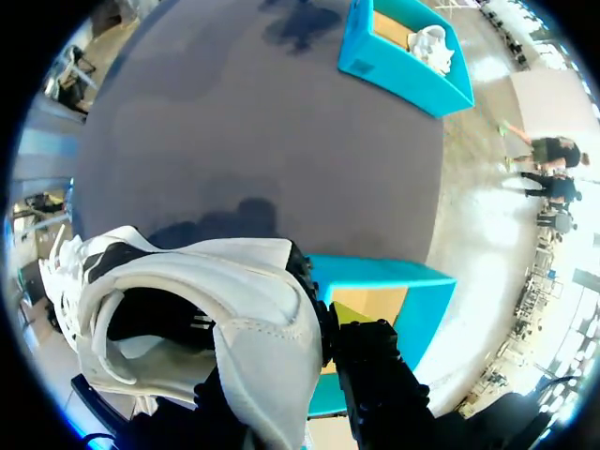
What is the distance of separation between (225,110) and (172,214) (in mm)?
216

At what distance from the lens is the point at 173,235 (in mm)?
306

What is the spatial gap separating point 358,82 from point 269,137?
0.794 ft

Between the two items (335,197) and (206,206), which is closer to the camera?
(206,206)

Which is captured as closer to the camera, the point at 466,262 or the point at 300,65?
the point at 300,65

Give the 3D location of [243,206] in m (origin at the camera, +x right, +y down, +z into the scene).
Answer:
(-0.124, -0.042, 0.334)

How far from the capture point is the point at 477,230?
1708 millimetres

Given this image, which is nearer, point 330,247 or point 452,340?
point 330,247

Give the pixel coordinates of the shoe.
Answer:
(198, 310)

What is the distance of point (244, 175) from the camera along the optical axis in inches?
12.74

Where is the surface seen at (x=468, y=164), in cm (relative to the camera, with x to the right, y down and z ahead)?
(161.9, -69.0, 150.4)

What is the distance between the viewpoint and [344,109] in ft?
1.130

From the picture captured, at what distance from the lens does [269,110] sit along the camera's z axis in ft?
1.018

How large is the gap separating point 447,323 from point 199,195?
260.2 cm

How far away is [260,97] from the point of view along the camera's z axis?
301mm

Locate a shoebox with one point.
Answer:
(405, 58)

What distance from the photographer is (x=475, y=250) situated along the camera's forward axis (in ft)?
5.782

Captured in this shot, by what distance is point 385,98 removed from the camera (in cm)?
36.1

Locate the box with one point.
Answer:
[386, 292]

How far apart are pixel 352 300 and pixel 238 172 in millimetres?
356
